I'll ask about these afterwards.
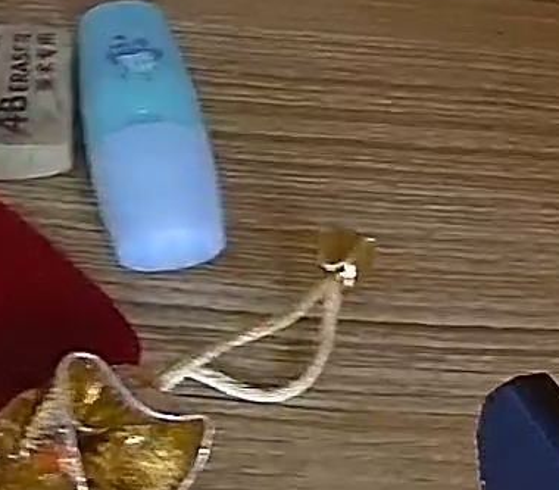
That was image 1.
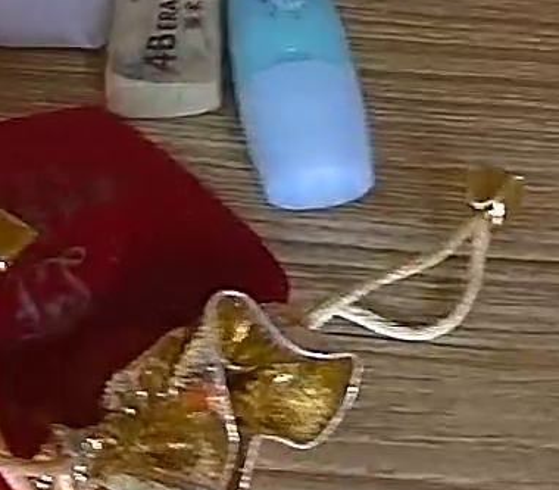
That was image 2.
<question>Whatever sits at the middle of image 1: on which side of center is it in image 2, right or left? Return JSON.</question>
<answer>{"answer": "right"}</answer>
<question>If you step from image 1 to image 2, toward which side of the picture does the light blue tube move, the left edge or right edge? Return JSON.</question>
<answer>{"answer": "right edge"}</answer>
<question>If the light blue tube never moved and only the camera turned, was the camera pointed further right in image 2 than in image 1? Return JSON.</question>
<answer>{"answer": "no"}</answer>
